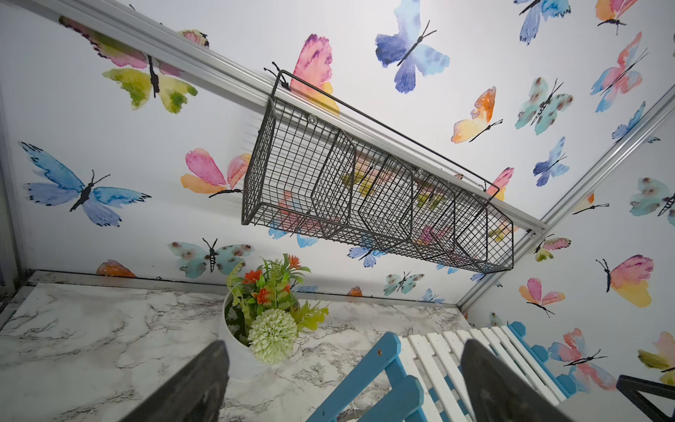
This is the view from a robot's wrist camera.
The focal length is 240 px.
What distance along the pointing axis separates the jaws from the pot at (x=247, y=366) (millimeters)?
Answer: 161 millimeters
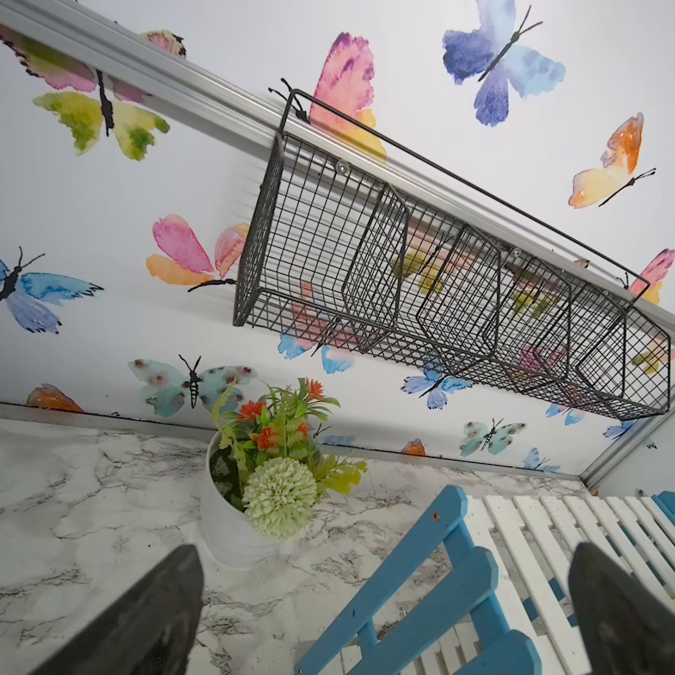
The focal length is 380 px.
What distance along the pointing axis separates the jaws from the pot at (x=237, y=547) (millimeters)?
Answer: 196 millimeters
